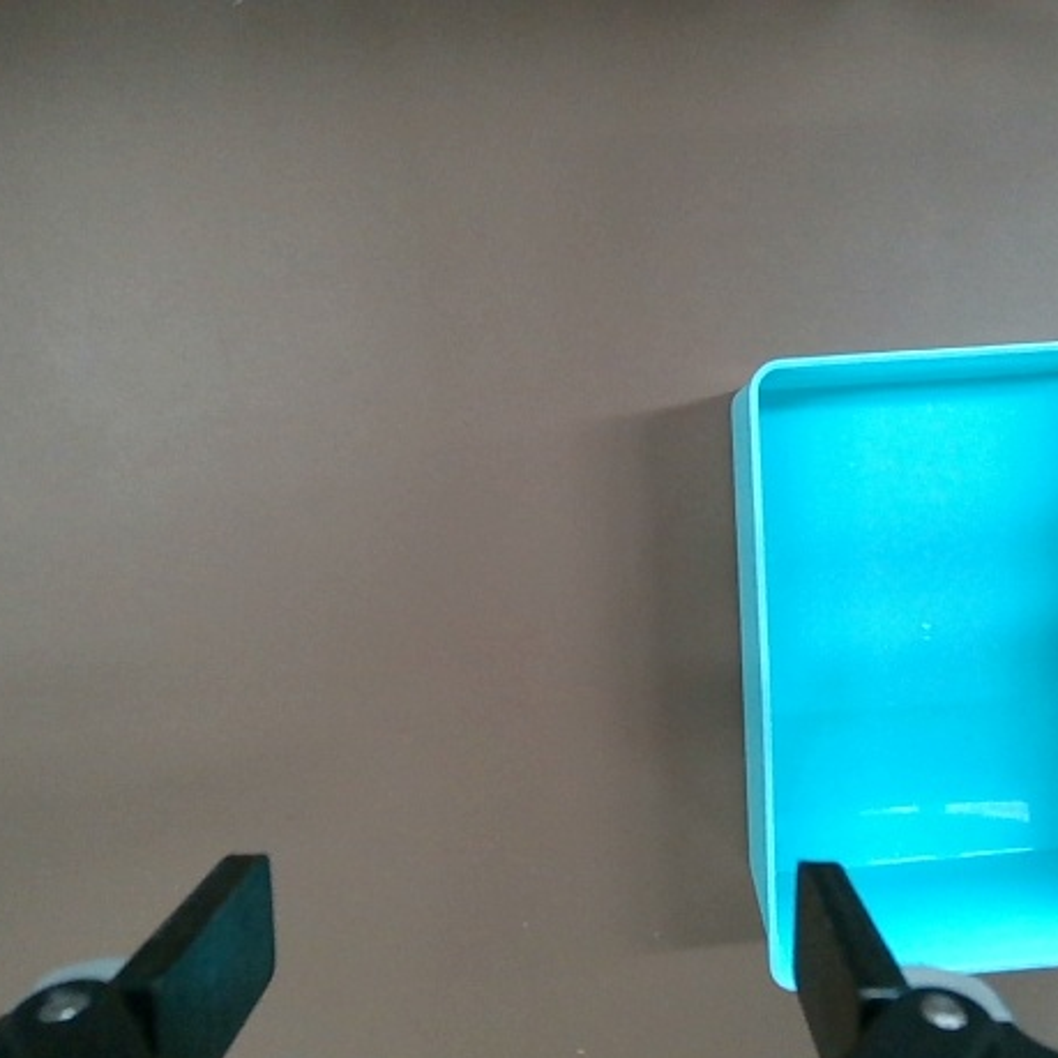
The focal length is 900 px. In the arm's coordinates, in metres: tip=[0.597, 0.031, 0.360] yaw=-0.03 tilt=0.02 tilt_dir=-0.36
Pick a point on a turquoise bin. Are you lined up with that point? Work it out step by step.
Turquoise bin: at (992, 535)
Going straight down, the gripper lands at: (564, 583)
Offset right in the picture ≈ 0.254 m
Offset up in the picture ≈ 0.025 m
Picture right, in the arm's axes = (cos(yaw), sin(yaw)) = (cos(-0.03), sin(-0.03)) = (1.000, -0.030)
Picture up, in the arm's axes = (-sin(yaw), cos(yaw)) = (0.030, 1.000)
Move = offset right × picture right + offset up × picture up = 0.254 × (1.000, -0.030) + 0.025 × (0.030, 1.000) = (0.255, 0.017) m
Target = tip + move = (0.597, 0.031) + (0.255, 0.017) = (0.852, 0.048) m
Distance to move = √(0.255² + 0.017²) = 0.256 m
Lined up (within 0.02 m)? 0.256 ≥ 0.02, so no
